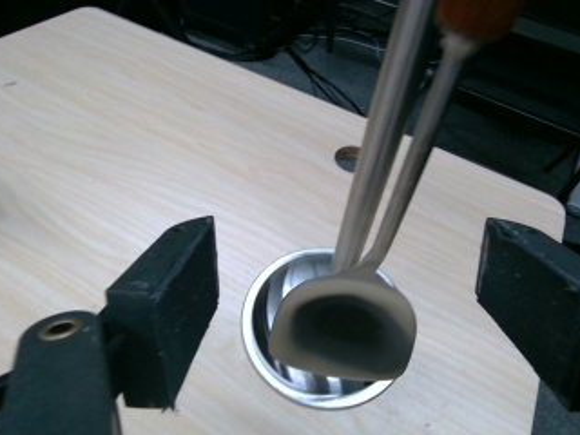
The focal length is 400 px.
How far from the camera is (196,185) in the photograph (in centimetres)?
43.8

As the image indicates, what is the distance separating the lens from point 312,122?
520 mm

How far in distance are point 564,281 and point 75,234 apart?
41.2cm

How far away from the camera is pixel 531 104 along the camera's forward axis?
954mm

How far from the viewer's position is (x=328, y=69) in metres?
1.700

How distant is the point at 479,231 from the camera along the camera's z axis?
41.8cm

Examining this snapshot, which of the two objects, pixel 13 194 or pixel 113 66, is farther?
pixel 113 66

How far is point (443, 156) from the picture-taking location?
0.492 meters

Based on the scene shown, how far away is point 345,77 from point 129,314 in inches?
68.62

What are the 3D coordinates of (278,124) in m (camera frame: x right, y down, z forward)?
(-0.015, -0.121, 0.514)

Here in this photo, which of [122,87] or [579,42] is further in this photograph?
[579,42]

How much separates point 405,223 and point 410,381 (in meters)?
0.167

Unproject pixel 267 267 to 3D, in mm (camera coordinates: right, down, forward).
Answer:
(-21, 47, 372)

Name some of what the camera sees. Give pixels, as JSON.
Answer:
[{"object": "shiny turner", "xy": [347, 330]}]

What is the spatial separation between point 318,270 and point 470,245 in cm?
16.9

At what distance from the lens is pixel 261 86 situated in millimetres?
566

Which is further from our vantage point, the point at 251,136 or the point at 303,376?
the point at 251,136

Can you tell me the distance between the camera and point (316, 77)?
5.363 ft
